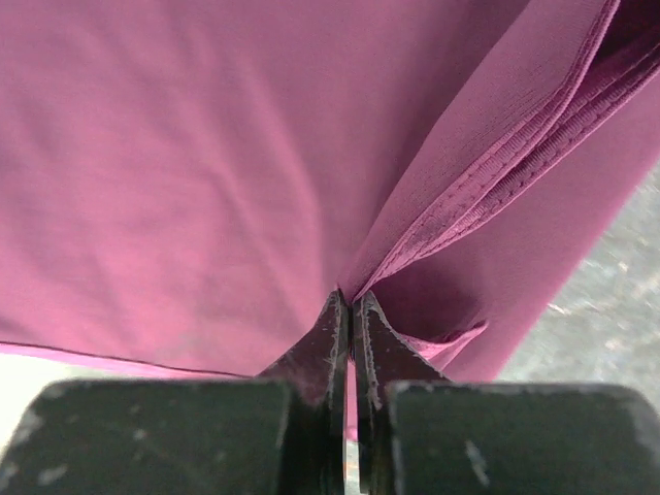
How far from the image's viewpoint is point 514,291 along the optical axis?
0.225 m

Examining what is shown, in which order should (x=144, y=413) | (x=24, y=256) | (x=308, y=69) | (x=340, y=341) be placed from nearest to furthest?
(x=144, y=413)
(x=340, y=341)
(x=308, y=69)
(x=24, y=256)

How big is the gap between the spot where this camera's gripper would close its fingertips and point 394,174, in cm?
7.0

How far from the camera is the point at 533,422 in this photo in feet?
0.103

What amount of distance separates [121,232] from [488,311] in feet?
0.582

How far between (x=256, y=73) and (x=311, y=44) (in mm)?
23

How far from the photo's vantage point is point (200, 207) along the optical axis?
192mm

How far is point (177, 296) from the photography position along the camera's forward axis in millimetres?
211

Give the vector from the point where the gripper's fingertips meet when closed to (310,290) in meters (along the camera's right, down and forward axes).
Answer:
(-0.017, 0.004, 0.069)

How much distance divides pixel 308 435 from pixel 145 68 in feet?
0.515

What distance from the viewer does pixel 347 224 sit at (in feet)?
0.669

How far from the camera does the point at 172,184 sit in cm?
18.5

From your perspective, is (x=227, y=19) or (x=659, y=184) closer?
(x=227, y=19)

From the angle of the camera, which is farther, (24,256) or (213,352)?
(213,352)

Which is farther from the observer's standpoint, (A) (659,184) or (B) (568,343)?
(B) (568,343)

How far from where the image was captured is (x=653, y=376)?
0.945ft

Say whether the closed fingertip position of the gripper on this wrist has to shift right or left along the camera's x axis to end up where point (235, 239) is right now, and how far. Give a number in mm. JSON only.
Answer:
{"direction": "left", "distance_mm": 49}

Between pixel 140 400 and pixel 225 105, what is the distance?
15.5cm

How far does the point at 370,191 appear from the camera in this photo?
197 mm

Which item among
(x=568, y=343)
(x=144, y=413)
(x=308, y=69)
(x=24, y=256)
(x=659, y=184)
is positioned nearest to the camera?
(x=144, y=413)

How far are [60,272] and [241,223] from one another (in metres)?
0.081

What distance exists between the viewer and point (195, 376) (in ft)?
0.770

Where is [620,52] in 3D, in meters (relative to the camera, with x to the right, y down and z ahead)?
(0.108, -0.073, 0.158)

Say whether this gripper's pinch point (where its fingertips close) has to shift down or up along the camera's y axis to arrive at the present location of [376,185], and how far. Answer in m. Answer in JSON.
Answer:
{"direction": "up", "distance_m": 0.045}

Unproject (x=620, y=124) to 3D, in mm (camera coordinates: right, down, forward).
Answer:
(132, -56, 193)

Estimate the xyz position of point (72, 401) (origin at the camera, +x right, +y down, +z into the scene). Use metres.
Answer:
(-0.019, 0.012, 0.035)
